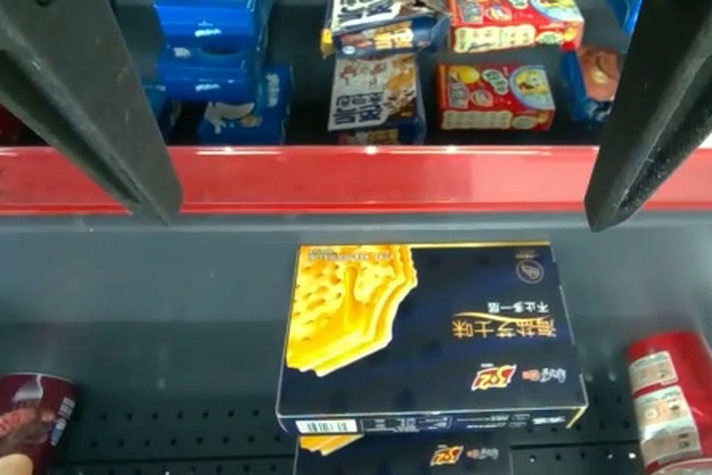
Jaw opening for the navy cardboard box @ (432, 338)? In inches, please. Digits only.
4.2
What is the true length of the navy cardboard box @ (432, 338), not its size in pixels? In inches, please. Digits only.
6.3
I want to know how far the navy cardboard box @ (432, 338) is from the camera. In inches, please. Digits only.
11.5
